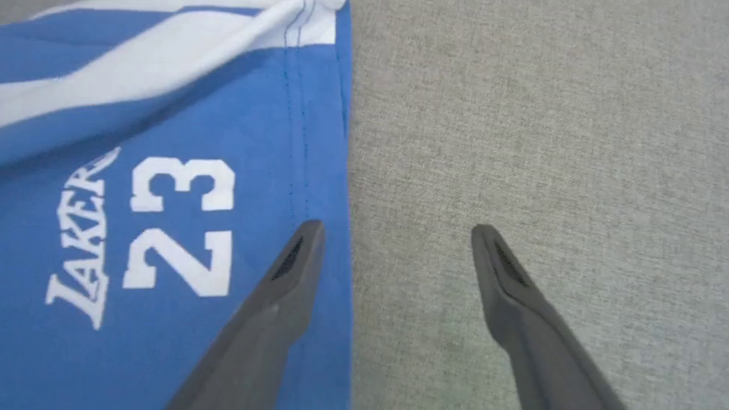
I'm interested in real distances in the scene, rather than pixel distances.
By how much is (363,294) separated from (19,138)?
117 mm

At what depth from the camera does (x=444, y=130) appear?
0.144 metres

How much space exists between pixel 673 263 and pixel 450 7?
0.136 meters

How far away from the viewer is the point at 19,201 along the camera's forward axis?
11.8 cm

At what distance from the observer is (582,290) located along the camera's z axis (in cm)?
12.8

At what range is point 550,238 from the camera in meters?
0.132

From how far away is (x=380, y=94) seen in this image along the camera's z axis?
14.9 centimetres

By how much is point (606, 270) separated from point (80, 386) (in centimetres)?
17.1

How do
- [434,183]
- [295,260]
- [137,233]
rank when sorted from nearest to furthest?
[295,260] → [137,233] → [434,183]

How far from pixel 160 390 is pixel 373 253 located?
0.245 feet

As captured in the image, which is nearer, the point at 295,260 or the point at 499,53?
the point at 295,260

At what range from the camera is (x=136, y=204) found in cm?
12.0

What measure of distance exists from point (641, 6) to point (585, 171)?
0.093 m

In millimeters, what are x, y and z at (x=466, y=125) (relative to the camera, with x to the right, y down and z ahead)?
(41, -31, 144)

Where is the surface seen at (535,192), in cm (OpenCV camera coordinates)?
(6.4, -0.5, 13.6)

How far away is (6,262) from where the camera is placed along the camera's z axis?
0.114 meters

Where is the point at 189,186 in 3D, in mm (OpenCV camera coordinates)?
(-56, -6, 122)

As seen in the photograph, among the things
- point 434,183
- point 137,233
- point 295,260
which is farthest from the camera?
point 434,183

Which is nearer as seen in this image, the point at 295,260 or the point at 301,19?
the point at 295,260

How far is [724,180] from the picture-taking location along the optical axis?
5.39 inches

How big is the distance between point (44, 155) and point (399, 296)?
124 millimetres

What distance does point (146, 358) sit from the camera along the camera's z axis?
109 millimetres
